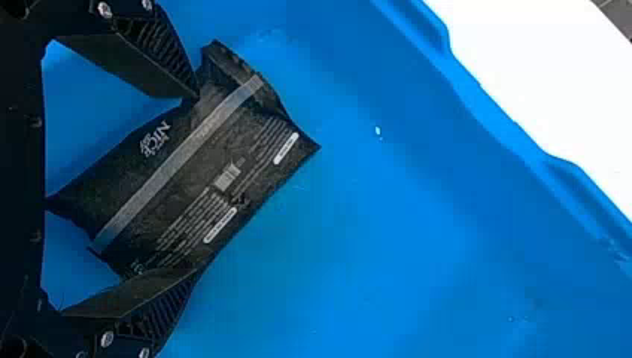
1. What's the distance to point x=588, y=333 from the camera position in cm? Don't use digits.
Nineteen centimetres
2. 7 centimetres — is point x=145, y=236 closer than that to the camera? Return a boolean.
False
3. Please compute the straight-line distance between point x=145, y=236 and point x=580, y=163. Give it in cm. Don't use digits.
Thirty centimetres
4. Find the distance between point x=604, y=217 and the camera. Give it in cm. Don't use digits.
Sixteen centimetres
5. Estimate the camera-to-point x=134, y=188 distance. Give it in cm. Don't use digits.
Seventeen centimetres
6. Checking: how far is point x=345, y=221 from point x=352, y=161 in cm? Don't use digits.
Four centimetres
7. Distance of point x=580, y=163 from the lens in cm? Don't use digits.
Twenty-four centimetres
